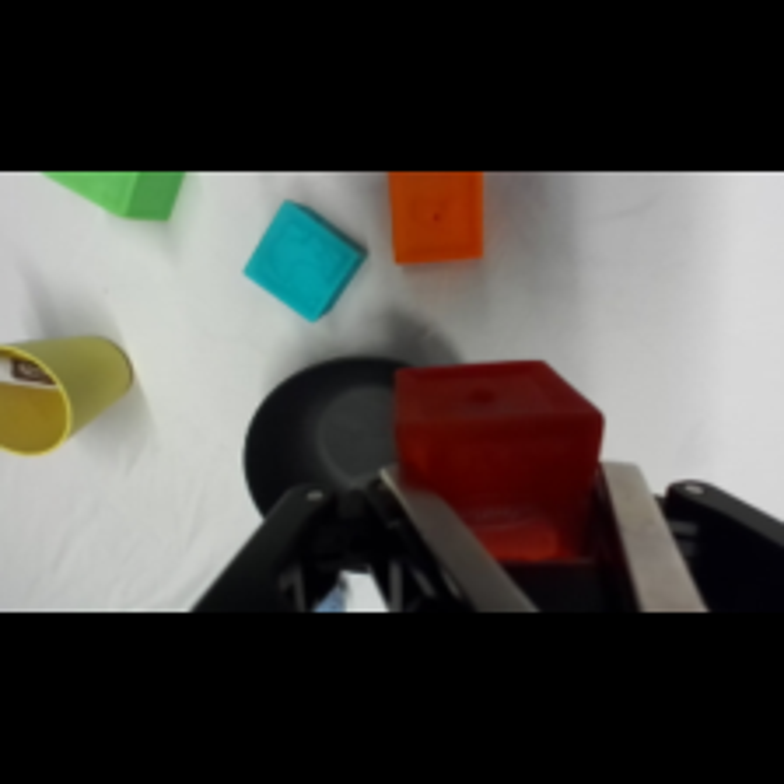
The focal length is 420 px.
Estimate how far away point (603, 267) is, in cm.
29.9
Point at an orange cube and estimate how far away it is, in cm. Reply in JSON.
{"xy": [435, 215], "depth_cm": 25.3}
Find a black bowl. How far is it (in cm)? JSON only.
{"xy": [323, 439], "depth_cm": 35.2}
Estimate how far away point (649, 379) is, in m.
0.32
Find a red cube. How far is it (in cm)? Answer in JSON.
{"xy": [498, 439], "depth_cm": 10.4}
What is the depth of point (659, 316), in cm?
30.7
